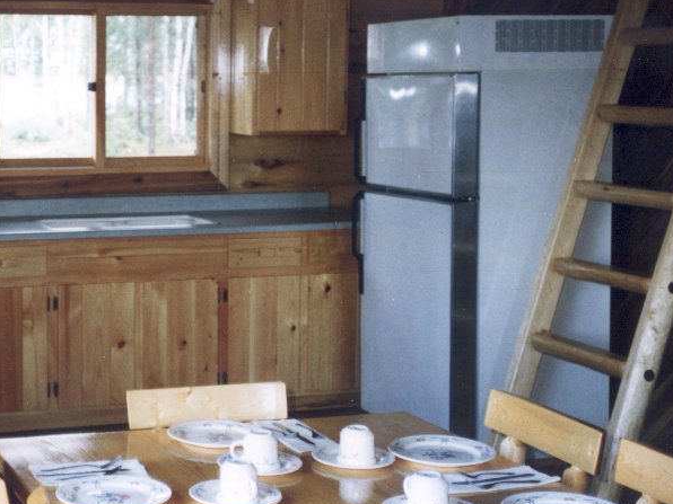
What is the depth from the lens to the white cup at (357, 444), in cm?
262.1
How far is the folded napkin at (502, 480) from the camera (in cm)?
254.5
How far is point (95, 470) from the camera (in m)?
2.55
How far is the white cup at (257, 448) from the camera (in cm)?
256.6
